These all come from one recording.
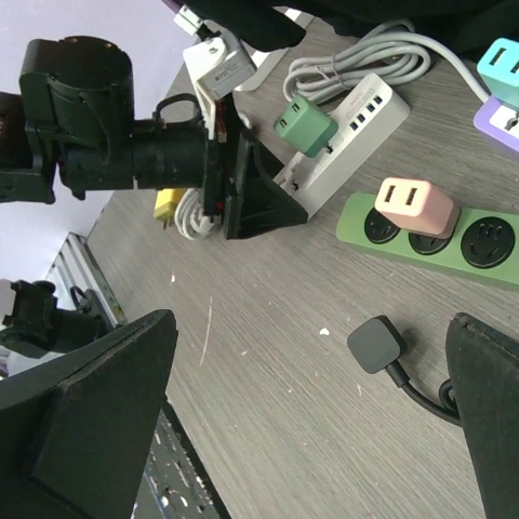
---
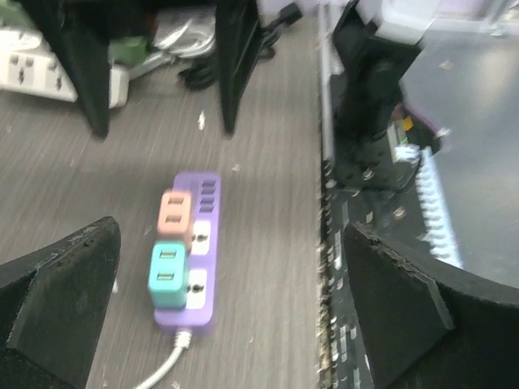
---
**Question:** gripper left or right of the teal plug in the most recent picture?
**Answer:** right

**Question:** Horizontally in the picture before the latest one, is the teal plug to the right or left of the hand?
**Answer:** right

